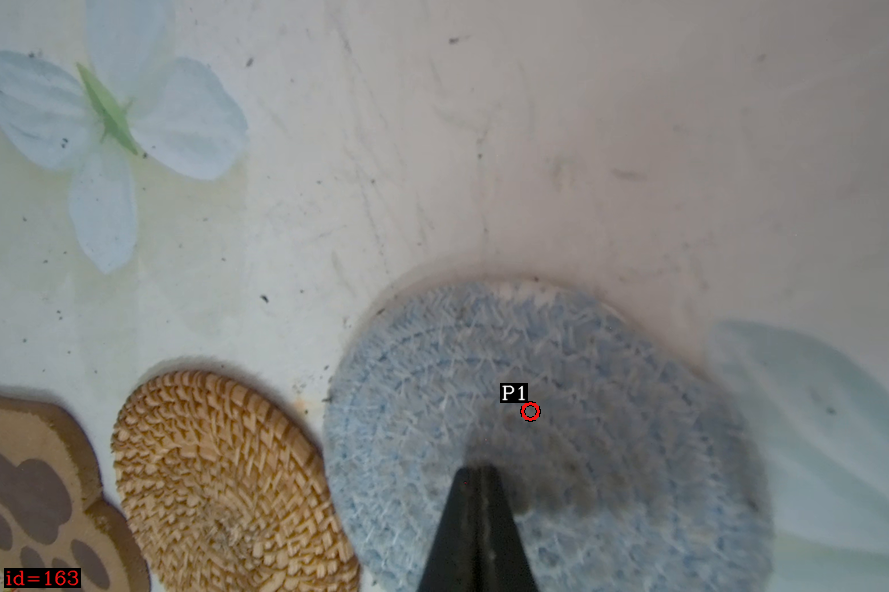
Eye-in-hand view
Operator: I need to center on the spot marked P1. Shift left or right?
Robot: right
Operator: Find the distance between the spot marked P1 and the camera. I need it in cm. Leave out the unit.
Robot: 9.1
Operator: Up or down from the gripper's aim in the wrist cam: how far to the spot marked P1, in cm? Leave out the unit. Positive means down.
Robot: -1.8
